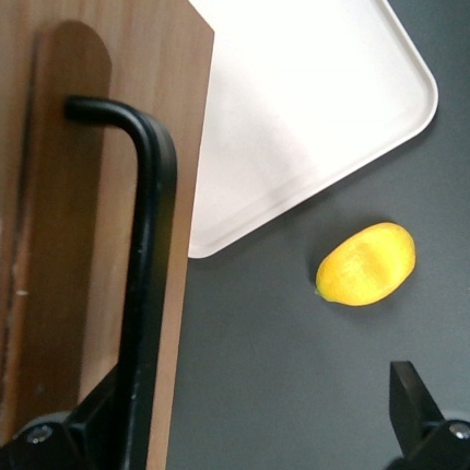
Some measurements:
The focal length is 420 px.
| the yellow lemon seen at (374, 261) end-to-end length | 8.3 cm |
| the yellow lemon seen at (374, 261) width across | 5.1 cm |
